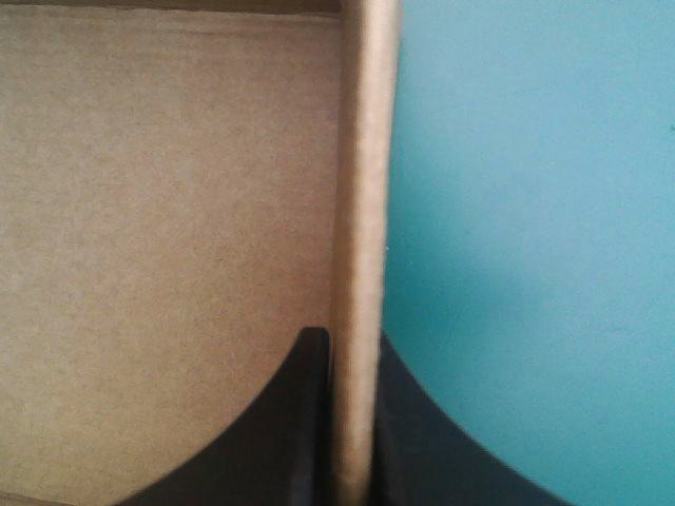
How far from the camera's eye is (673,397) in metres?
0.173

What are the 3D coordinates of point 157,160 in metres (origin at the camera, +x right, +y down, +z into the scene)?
(-0.056, -0.021, 0.165)

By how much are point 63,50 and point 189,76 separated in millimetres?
41

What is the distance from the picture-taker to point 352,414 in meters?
0.089

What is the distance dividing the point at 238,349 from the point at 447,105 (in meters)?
0.107

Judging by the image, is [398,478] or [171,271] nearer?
[398,478]

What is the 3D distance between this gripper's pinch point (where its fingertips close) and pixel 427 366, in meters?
0.069

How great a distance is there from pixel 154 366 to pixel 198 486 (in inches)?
4.83

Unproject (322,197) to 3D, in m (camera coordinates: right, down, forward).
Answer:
(-0.004, -0.010, 0.161)

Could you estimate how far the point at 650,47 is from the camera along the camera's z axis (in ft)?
0.552

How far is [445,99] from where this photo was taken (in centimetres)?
17.7

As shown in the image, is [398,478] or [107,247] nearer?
[398,478]

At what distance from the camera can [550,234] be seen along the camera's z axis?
175 mm

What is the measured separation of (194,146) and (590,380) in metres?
0.151

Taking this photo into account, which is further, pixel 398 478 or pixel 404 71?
pixel 404 71

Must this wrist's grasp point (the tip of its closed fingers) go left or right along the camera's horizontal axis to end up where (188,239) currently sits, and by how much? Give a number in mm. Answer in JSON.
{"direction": "left", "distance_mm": 49}

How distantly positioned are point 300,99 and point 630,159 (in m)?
0.108

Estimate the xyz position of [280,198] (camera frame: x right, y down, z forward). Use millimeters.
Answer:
(-18, -9, 162)

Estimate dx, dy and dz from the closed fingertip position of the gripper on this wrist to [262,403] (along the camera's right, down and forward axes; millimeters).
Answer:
(-14, -4, -37)

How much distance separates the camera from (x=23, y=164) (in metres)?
0.171

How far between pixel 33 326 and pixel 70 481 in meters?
0.057

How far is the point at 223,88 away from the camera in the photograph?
16.0 cm

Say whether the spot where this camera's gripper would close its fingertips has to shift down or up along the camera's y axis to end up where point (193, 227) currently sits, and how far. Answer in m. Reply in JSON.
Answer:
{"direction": "up", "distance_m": 0.033}

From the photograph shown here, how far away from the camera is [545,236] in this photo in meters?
0.175

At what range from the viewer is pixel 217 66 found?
0.159m
